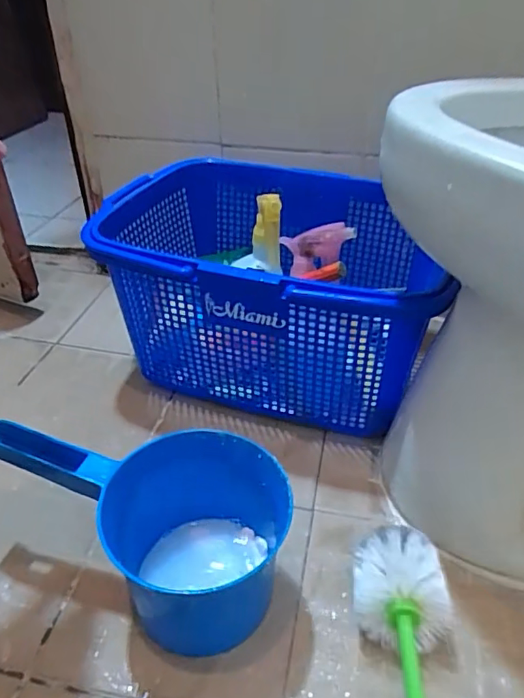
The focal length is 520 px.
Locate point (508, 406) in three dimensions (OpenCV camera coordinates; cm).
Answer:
(19.3, 4.5, 40.6)

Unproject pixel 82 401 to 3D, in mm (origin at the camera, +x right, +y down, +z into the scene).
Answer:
(-227, 66, 669)

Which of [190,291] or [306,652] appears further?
[190,291]

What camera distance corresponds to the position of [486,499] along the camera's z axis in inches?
18.32

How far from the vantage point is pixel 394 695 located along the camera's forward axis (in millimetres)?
400

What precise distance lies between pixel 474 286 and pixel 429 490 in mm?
239

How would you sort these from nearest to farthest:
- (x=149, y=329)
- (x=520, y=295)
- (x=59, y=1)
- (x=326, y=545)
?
(x=520, y=295), (x=326, y=545), (x=149, y=329), (x=59, y=1)

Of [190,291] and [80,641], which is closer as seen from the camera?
[80,641]

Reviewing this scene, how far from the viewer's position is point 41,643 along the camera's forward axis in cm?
43.5

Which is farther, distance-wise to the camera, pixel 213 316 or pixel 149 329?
pixel 149 329

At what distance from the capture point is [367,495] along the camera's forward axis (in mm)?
551

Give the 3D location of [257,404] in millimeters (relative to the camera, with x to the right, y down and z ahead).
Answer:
(-5, 67, 629)

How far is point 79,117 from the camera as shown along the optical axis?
0.80 meters

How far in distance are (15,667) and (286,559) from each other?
0.24 metres

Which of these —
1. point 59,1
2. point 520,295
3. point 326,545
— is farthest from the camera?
point 59,1

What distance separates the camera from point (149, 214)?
2.245 feet

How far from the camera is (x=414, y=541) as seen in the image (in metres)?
0.44

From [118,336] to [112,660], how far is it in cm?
46.3

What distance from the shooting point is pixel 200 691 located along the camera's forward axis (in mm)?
408

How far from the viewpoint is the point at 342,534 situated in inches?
20.22

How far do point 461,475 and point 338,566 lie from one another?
142 millimetres

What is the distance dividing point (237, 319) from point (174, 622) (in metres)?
0.28

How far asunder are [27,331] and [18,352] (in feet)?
0.14
